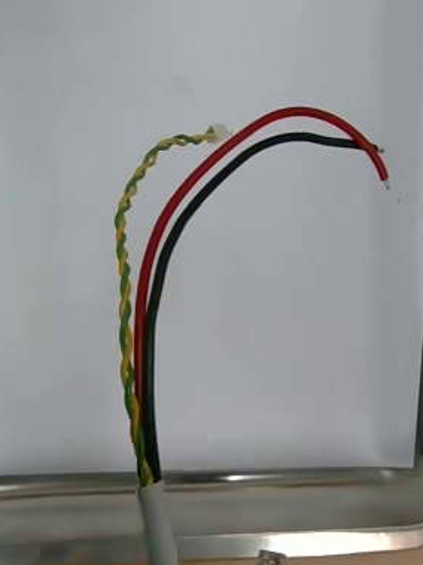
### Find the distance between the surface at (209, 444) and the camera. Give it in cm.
24.9 centimeters

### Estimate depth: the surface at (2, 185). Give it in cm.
22.4 centimeters

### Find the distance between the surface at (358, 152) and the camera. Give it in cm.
23.3 centimeters

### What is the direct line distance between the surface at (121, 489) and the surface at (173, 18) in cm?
18.6 centimeters

